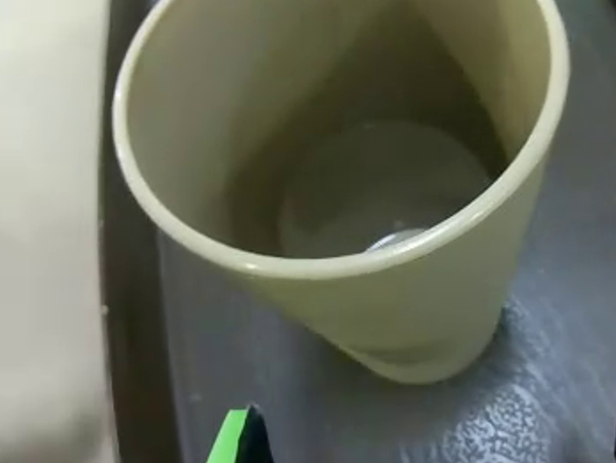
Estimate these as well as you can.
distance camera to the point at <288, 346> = 26 cm
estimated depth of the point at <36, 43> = 40 cm
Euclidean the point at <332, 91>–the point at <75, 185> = 20 cm
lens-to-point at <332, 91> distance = 19 cm
